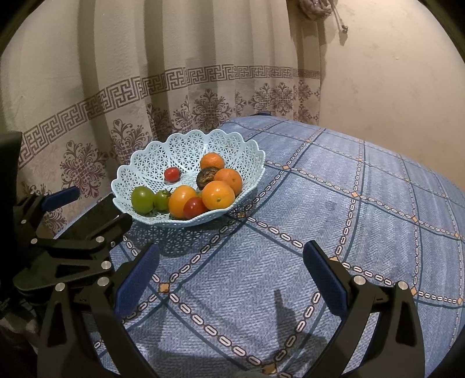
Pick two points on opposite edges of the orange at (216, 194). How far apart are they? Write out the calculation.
Physical size ~ 3.4 cm
Endpoints: (201, 196), (234, 192)
Size in pixels = sqrt((234 - 201)**2 + (196 - 192)**2) = 33 px
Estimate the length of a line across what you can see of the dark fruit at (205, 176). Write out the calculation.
Physical size ~ 3.6 cm
Endpoints: (197, 184), (216, 167)
Size in pixels = sqrt((216 - 197)**2 + (184 - 167)**2) = 25 px
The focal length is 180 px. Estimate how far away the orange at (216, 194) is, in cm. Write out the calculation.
Distance = focal length * physical size / size in pixels = 180 * 3.4 / 33 = 18.5 cm
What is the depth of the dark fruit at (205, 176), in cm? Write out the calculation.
Distance = focal length * physical size / size in pixels = 180 * 3.6 / 25 = 25.9 cm
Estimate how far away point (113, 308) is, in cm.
4.9
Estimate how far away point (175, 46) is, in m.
0.272
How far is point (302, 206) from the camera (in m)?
0.225
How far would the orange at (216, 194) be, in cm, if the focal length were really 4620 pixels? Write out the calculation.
Distance = focal length * physical size / size in pixels = 4620 * 3.4 / 33 = 476.0 cm
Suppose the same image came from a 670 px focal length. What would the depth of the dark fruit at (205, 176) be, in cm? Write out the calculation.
Distance = focal length * physical size / size in pixels = 670 * 3.6 / 25 = 96.5 cm
